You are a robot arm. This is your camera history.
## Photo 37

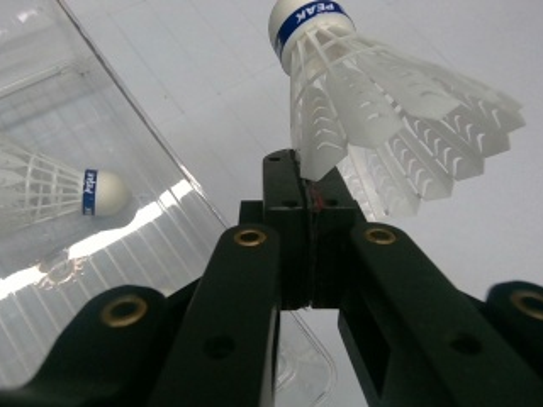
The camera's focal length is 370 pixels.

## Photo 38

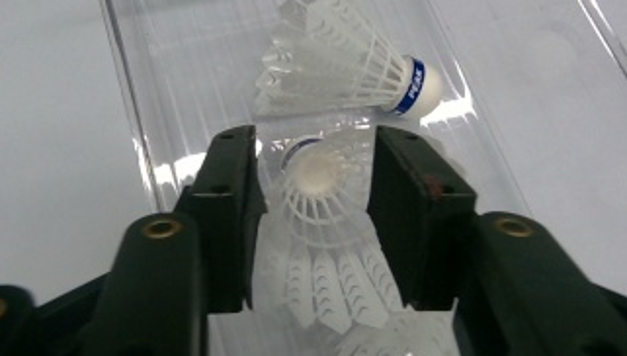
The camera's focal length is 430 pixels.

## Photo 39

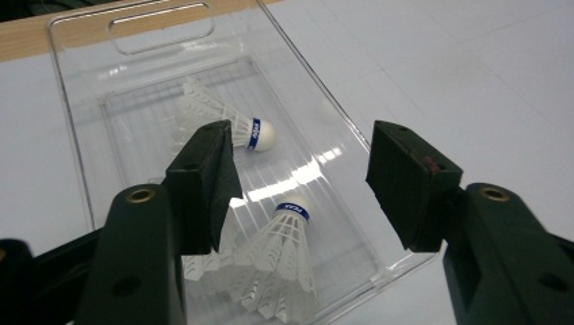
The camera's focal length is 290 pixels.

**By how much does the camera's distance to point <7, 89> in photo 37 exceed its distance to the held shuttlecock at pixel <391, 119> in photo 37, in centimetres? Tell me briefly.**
The gap is 14.8 cm.

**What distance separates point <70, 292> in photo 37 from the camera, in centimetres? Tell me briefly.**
Somewhere near 20.4 cm.

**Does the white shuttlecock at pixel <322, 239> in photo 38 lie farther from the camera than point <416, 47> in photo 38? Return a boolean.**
false

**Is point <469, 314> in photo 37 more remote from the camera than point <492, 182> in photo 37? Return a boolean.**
false

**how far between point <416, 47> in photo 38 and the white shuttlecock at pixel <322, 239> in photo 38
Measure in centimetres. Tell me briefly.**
11.9 cm or so.

